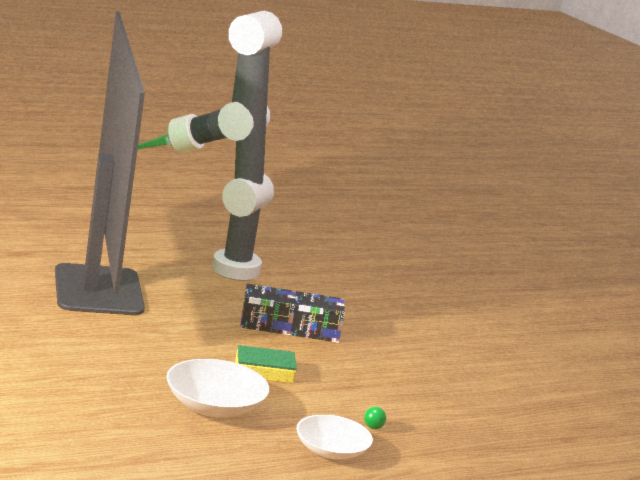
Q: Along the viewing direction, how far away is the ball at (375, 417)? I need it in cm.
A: 246
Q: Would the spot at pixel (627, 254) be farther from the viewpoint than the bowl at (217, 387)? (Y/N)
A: Y
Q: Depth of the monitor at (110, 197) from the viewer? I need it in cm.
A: 273
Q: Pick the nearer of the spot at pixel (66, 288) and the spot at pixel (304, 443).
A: spot at pixel (304, 443)
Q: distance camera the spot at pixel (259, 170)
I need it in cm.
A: 296
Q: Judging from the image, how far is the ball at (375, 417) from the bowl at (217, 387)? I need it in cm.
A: 29
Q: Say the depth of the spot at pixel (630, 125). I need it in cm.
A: 495
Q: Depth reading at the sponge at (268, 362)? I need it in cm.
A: 259
